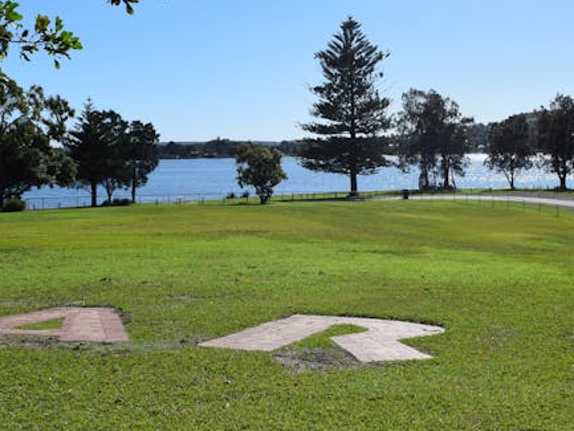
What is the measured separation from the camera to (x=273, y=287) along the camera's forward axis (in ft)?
50.4

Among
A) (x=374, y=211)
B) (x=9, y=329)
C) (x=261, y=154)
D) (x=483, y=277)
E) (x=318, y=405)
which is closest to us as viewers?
(x=318, y=405)

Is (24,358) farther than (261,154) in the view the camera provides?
No

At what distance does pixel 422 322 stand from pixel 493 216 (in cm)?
3778

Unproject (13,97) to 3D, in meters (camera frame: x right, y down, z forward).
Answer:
(-20.57, -8.87, 62.07)

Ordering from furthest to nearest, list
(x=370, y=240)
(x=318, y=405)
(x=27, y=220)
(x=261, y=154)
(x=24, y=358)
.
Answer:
(x=261, y=154) → (x=27, y=220) → (x=370, y=240) → (x=24, y=358) → (x=318, y=405)

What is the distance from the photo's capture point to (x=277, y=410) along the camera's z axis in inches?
294

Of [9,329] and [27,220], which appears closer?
[9,329]

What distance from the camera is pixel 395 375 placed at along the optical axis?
871 cm

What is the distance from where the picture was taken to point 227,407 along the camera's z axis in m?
7.58

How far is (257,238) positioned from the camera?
2837 centimetres

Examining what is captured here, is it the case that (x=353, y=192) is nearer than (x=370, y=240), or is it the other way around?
(x=370, y=240)

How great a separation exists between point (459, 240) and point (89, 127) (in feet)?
191

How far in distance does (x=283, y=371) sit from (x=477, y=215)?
41.6 m

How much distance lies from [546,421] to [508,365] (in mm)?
2006

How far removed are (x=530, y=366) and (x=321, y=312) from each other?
4360 millimetres

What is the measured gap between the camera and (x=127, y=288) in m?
15.3

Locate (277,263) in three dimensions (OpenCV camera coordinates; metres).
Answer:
(-0.22, 1.19, 19.68)

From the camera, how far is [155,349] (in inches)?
397

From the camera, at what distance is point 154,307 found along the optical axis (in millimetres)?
13198

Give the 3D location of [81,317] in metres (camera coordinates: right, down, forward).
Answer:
(-3.14, 1.57, 12.37)

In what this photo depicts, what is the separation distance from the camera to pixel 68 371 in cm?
894

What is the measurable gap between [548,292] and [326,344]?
583 cm
